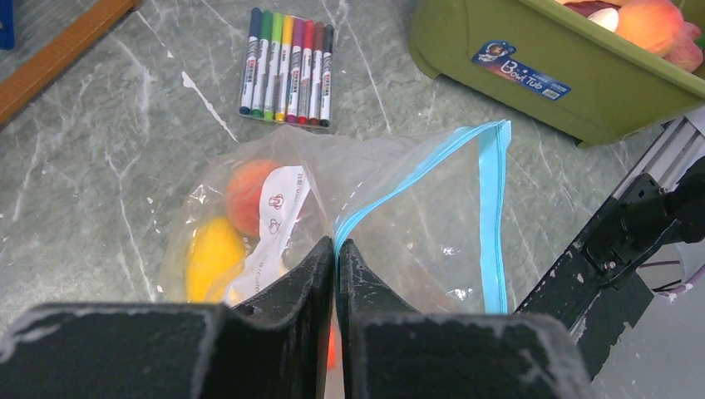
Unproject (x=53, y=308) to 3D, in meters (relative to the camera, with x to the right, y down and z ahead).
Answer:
(-0.029, 0.010, 0.034)

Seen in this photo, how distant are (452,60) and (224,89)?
267 millimetres

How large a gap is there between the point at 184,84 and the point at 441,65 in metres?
0.301

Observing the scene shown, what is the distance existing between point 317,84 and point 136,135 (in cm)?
19.4

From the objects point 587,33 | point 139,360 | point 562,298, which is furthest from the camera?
point 562,298

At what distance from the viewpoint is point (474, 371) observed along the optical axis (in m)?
0.030

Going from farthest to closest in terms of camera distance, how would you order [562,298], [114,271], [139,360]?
[562,298]
[114,271]
[139,360]

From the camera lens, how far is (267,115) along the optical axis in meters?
0.380

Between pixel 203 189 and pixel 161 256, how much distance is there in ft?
0.234

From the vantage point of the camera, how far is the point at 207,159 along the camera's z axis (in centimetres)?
35.8

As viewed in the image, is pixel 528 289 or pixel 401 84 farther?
pixel 401 84

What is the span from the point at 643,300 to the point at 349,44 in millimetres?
504

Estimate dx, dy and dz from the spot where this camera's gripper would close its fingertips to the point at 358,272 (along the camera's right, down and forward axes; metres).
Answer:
(0.008, 0.003, -0.044)

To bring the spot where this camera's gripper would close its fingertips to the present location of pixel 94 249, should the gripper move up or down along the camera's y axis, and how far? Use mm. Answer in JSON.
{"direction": "down", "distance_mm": 24}

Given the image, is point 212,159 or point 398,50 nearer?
point 212,159

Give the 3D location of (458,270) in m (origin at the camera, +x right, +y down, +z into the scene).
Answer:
(0.119, 0.077, 0.401)

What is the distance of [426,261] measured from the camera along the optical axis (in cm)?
39.3

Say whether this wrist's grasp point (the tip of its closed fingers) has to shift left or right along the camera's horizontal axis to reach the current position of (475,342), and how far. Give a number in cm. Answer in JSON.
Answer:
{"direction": "right", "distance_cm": 1.7}

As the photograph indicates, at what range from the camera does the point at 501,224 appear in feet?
1.436

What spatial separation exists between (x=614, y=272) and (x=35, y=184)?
0.634 metres

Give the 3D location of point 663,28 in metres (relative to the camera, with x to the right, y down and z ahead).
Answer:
(0.348, -0.193, 0.397)

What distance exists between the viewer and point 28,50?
13.28 inches

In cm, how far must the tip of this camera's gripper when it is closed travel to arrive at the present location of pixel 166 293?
23.2

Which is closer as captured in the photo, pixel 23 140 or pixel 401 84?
pixel 23 140

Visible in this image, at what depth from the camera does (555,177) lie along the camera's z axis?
489mm

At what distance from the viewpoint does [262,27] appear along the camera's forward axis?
0.411m

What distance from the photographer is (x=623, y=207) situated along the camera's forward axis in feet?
1.604
